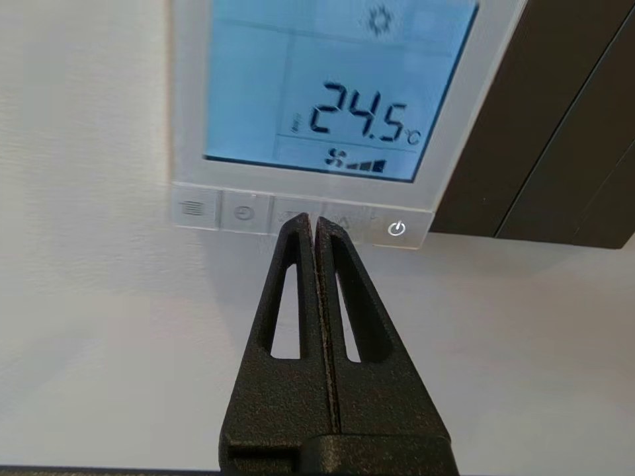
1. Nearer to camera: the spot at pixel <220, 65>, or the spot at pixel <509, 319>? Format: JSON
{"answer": "spot at pixel <220, 65>"}
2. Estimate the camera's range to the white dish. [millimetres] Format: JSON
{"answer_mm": null}
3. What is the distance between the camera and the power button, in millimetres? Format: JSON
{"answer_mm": 141}
